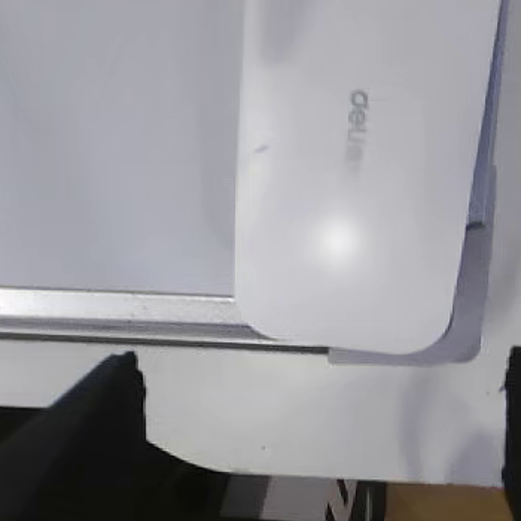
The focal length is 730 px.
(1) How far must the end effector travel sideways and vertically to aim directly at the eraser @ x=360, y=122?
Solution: right: 12 mm, up: 26 mm
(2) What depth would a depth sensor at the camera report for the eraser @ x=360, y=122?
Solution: about 181 mm
